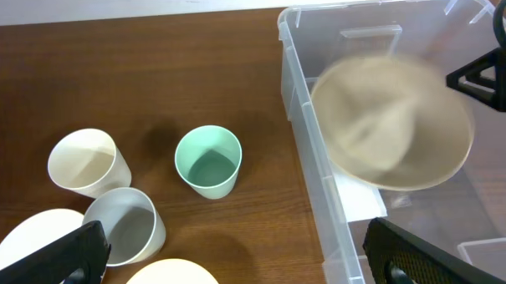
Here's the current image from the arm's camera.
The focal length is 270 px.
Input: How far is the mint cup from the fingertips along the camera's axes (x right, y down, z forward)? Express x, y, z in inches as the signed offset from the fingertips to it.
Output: -1.5, -0.7, 10.8
